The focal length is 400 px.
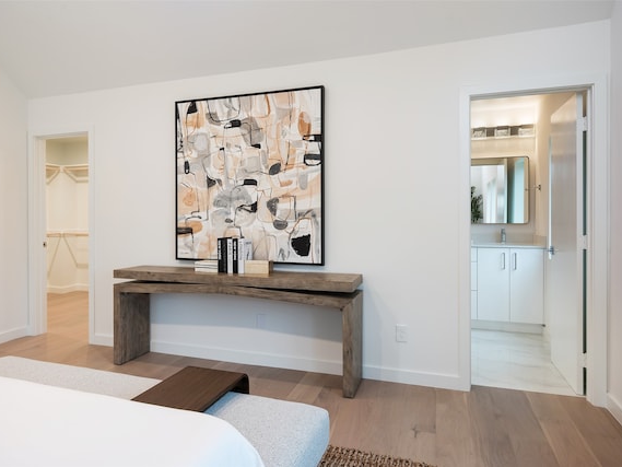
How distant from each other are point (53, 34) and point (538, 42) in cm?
348

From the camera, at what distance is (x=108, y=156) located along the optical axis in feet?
11.3

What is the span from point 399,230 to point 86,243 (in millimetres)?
5416

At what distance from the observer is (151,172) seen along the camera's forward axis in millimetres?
3325

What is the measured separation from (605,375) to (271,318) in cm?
213

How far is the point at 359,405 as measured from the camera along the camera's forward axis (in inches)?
92.9

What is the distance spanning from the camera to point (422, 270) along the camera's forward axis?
105 inches

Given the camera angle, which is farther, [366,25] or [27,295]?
[27,295]

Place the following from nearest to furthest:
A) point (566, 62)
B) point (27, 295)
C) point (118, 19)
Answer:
point (566, 62) < point (118, 19) < point (27, 295)

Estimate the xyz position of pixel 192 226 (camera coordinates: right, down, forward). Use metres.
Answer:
(-0.94, -0.05, 3.16)

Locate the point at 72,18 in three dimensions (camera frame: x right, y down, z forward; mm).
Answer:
(-1757, -1588, 2903)

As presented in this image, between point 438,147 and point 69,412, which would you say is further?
point 438,147

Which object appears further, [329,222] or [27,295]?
[27,295]

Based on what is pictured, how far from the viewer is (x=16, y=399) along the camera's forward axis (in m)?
1.01

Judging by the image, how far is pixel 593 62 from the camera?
236 centimetres

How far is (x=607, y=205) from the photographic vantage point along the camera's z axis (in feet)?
7.58

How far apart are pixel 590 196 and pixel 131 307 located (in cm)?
328

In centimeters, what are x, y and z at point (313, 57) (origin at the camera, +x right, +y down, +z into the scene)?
(1, -125, 283)

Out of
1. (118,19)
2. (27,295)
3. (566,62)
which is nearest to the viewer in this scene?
(566,62)

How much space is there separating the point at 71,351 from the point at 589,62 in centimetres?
427

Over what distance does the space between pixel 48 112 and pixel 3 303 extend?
1.80 m

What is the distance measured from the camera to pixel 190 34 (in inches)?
111

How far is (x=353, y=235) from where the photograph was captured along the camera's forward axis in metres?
2.80
